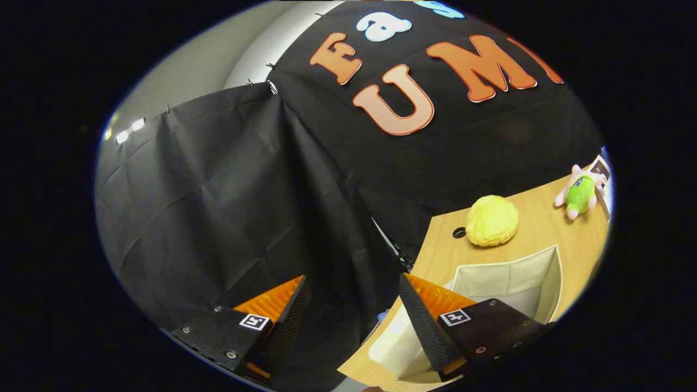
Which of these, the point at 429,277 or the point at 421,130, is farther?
the point at 421,130

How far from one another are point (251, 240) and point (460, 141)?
915 mm

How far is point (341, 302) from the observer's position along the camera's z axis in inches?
31.28

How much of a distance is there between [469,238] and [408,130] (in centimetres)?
52.3

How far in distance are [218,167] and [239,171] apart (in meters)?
0.11

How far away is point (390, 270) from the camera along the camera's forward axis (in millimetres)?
1062

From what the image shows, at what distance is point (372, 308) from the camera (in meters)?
0.89

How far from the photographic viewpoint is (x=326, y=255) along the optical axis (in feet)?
2.67

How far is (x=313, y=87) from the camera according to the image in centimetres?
73.5

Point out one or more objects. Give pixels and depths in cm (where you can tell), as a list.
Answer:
- box (506, 280)
- yellow bumpy toy (491, 220): 35.1 cm
- wooden table (544, 228)

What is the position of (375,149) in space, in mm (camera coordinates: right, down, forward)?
(104, -289, 806)

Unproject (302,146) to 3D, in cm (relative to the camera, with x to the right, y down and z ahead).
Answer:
(-26.3, -33.5, 85.5)

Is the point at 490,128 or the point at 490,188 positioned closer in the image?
the point at 490,128

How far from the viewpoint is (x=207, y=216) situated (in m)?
0.52

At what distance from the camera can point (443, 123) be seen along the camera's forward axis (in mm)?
547

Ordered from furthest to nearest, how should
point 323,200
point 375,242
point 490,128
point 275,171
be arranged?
point 375,242, point 323,200, point 275,171, point 490,128

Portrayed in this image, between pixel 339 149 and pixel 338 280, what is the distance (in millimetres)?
781

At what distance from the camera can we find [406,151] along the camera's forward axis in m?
0.72
